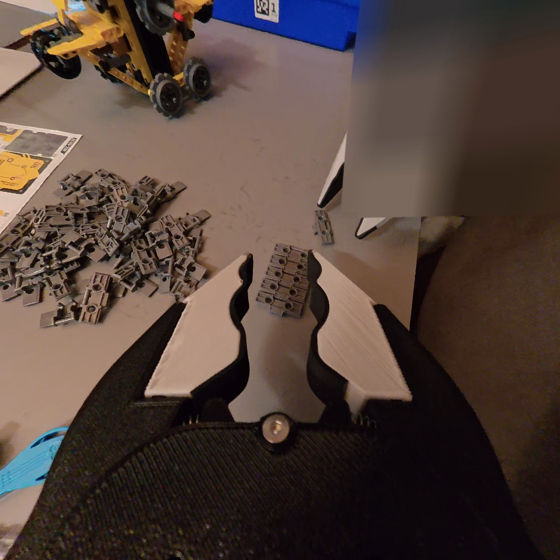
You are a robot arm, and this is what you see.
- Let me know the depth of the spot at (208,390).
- ~64 mm
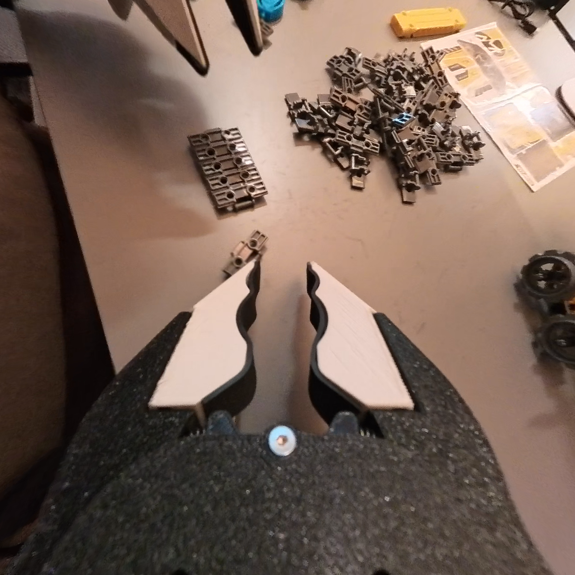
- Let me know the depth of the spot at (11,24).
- ~250 mm
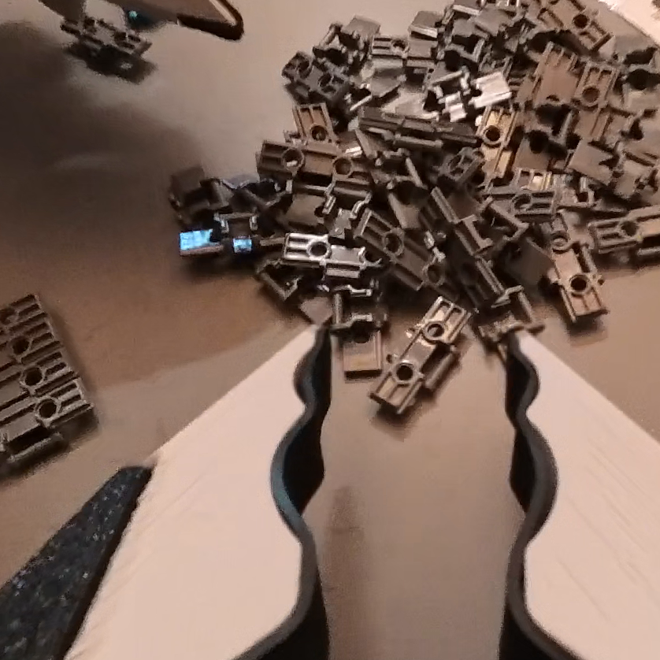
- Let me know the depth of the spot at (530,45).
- ~225 mm
